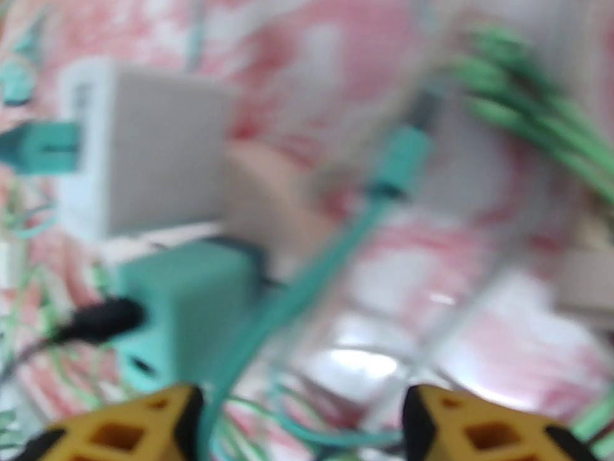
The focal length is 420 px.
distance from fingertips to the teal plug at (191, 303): 4.1 centimeters
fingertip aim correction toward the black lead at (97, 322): left 5.0 centimeters; up 2.1 centimeters
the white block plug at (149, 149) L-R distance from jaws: left 4.5 centimeters
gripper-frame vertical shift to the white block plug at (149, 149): up 4.8 centimeters
